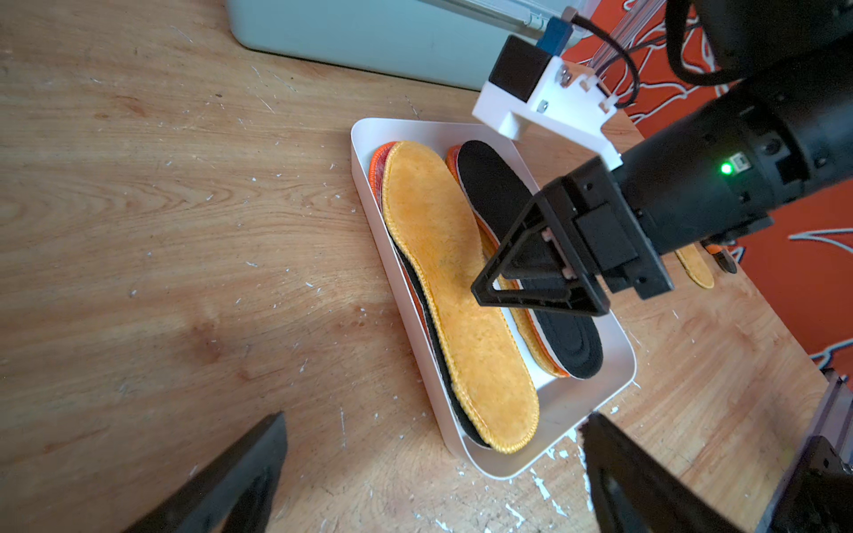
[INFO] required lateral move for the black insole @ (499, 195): right
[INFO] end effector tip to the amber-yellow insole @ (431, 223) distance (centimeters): 16.2
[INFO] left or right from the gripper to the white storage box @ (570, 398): right
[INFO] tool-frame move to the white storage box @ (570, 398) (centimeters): right: 11.3, down: 11.7, forward: 10.6
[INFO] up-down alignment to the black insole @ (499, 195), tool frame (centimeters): up: 0.6
